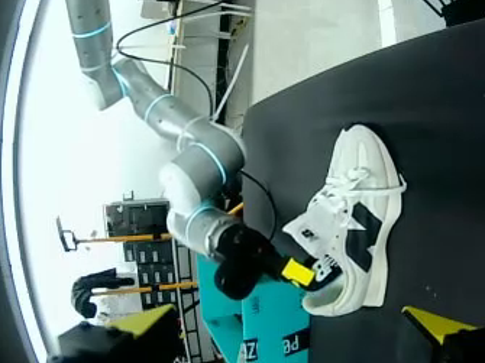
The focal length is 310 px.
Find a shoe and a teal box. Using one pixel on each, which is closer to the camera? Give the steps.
Shoe: at (346, 220), depth ≈ 41.9 cm
Teal box: at (259, 331), depth ≈ 58.7 cm
Compare the depths: 41.9 < 58.7
Closer: shoe
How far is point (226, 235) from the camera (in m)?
0.499
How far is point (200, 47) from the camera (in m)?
3.126
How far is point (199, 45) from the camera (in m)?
3.116
